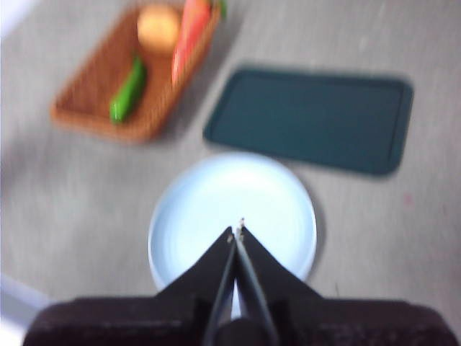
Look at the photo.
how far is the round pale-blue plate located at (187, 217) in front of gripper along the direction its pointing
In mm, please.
About 270 mm.
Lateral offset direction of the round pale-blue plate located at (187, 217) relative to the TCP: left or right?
Confirmed: left.
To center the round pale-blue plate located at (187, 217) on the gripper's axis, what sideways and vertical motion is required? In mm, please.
It's 64 mm to the left and 137 mm down in the gripper's frame.
